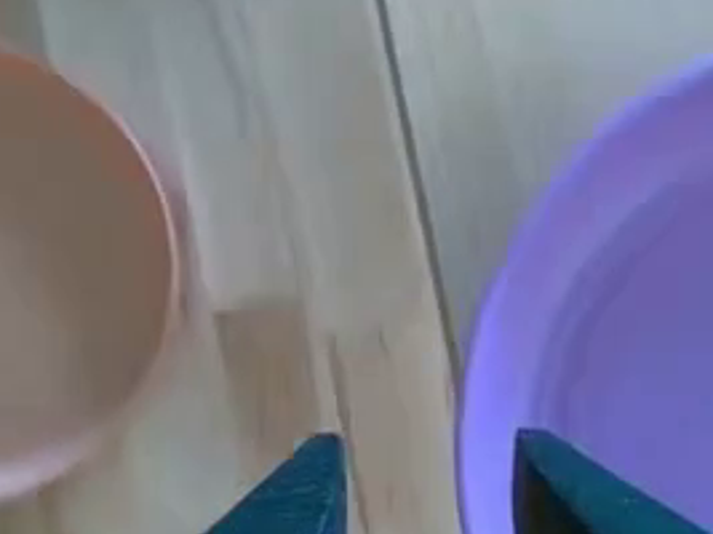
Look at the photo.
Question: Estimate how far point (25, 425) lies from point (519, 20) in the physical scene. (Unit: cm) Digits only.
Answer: 25.5

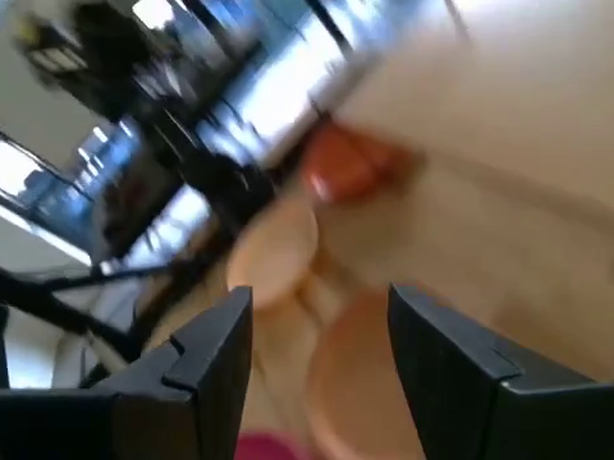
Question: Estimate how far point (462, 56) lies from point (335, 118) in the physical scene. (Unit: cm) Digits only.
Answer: 24.4

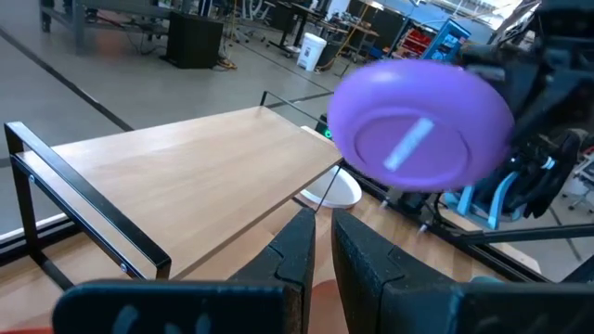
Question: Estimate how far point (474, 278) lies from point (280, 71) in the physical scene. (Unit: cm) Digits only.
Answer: 447.5

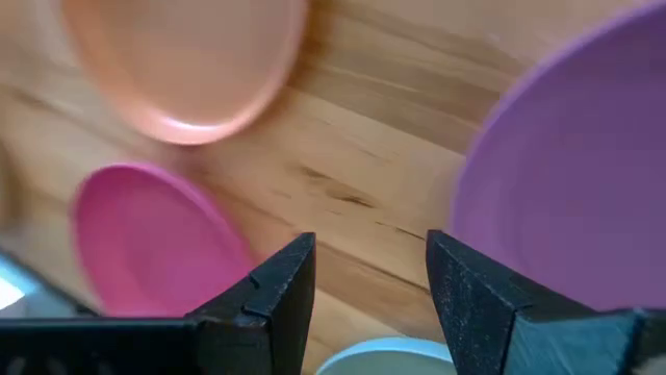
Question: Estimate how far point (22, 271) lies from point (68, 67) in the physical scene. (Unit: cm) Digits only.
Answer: 30.4

